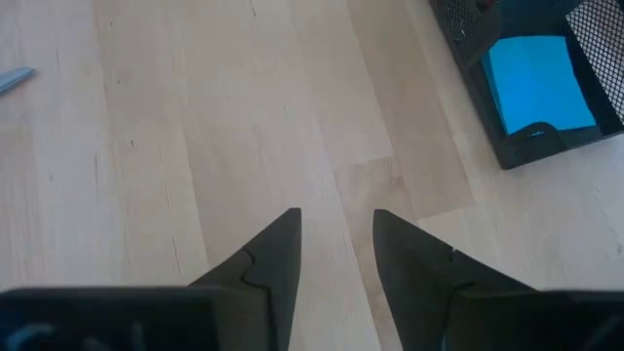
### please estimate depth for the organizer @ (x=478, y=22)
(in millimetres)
216 millimeters.

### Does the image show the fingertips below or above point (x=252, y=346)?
Above.

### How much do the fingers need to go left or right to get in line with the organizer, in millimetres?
104 millimeters to the right.

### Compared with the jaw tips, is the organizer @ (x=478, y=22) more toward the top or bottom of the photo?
Top.

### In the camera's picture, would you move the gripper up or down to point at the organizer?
Up.

